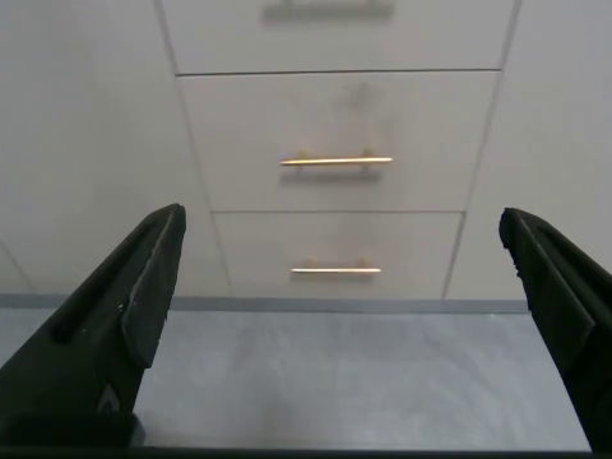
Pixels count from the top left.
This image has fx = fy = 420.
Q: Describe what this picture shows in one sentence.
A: Two black gripper fingers frame a view of pale drawer fronts with gold-coloured bar handles above a grey floor.
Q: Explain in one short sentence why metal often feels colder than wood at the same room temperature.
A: Metal conducts heat away from your skin faster than wood does.
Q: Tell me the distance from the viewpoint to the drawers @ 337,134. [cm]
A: The drawers @ 337,134 has a depth from the camera of 58.7 centimetres.
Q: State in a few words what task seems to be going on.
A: Possibly approaching drawers to open one.
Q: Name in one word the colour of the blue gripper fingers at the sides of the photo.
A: Black.
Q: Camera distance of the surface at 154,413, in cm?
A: The z-distance from the camera to the surface at 154,413 is 74.9 centimetres.
